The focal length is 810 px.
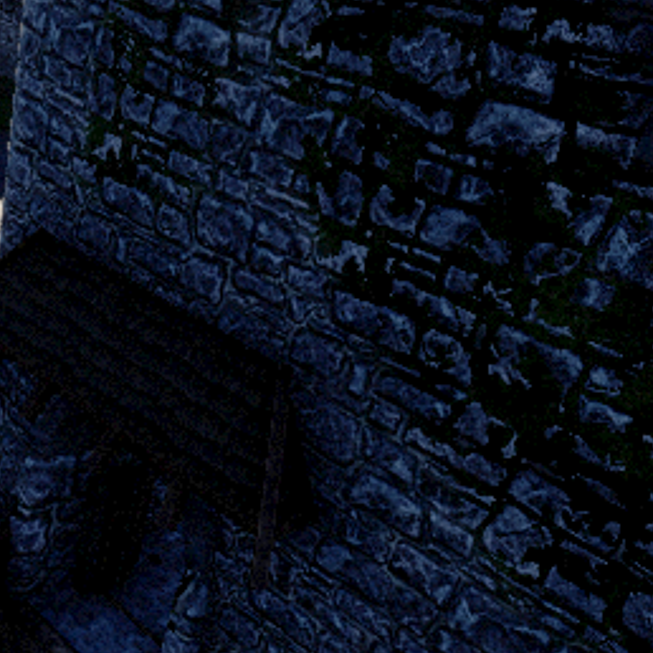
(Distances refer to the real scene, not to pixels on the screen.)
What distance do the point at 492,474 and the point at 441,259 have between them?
6.23ft

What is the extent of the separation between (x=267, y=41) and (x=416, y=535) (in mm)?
4889

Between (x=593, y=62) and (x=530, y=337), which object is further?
(x=530, y=337)

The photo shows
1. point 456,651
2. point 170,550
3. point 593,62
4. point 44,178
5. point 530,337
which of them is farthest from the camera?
point 170,550

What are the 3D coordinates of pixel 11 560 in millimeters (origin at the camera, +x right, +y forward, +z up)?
(-4701, 11436, -3492)

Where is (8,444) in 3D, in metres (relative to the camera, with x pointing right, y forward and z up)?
(-4.73, 11.47, -1.76)

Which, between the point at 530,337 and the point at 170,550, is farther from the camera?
the point at 170,550

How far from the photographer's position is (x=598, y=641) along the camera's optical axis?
22.2ft

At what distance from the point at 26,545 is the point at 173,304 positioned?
190 inches

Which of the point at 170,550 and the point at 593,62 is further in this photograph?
the point at 170,550

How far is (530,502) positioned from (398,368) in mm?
1611

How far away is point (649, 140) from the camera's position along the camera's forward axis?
5.86 metres

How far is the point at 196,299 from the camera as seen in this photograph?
8.86 metres

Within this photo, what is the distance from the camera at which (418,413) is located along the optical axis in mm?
7435

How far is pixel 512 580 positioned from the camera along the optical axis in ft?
23.4

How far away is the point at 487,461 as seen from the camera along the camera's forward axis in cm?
711

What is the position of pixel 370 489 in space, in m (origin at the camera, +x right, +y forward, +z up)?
(0.39, 7.85, -1.60)

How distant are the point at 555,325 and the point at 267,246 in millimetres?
2975

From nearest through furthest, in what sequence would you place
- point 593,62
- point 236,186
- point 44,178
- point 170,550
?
point 593,62
point 236,186
point 44,178
point 170,550

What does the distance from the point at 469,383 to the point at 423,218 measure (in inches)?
57.9

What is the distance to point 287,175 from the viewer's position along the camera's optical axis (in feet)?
26.0

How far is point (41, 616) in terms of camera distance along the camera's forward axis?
11.5 m

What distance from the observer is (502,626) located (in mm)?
7230
